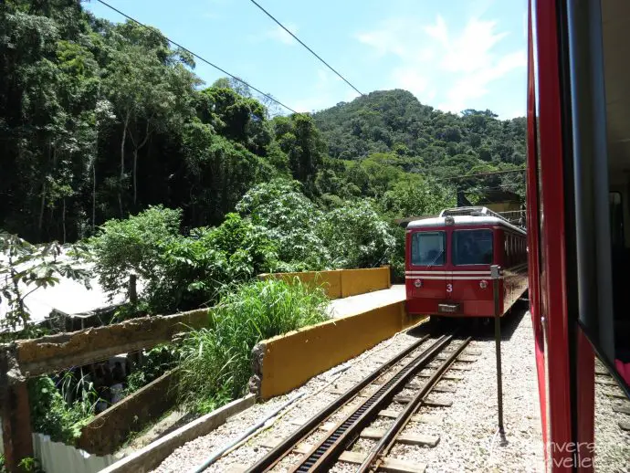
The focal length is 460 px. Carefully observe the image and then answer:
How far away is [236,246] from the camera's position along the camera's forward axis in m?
12.9

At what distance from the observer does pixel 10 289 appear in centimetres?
683

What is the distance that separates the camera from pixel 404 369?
7980 mm

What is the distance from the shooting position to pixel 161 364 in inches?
389

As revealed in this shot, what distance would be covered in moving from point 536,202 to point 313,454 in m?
3.26

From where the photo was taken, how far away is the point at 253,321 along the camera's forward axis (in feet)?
25.0

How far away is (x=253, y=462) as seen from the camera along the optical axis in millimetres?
4703

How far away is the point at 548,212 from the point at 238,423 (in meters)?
5.27

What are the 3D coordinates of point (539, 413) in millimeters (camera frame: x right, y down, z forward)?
(2761, 2176, 5641)

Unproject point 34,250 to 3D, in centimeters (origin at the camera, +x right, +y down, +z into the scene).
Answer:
(-416, 21, 679)

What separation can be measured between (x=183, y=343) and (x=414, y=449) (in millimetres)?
4851

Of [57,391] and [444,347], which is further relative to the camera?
[444,347]

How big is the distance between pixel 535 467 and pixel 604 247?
3.87m

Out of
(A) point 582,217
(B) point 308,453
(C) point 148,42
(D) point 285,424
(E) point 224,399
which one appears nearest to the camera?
(A) point 582,217

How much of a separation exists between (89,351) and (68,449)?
1325mm

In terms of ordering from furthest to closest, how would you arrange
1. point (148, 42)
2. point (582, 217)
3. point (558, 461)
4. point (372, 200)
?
point (148, 42) → point (372, 200) → point (558, 461) → point (582, 217)

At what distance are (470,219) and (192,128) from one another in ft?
116

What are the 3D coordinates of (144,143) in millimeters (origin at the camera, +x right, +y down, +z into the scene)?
(-14918, -8119, 40125)

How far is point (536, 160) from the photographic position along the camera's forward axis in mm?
3082

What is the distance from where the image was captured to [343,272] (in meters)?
17.6

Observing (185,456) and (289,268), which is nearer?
(185,456)

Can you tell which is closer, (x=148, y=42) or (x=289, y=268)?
(x=289, y=268)

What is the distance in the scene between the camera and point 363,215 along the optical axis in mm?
24188
